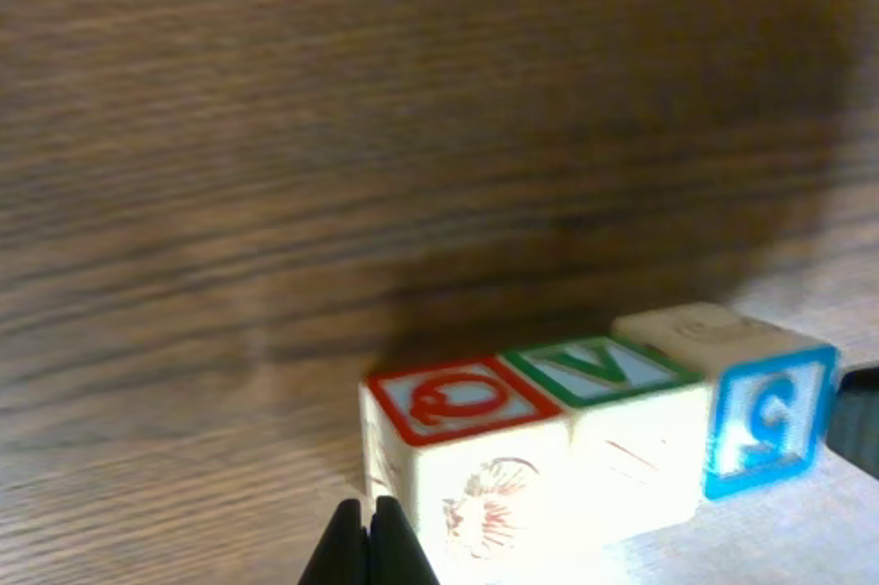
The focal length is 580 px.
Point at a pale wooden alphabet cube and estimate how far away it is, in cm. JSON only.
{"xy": [768, 365], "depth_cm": 11.3}
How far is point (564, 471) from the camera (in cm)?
10.5
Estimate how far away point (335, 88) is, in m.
0.102
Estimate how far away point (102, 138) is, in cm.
9.4
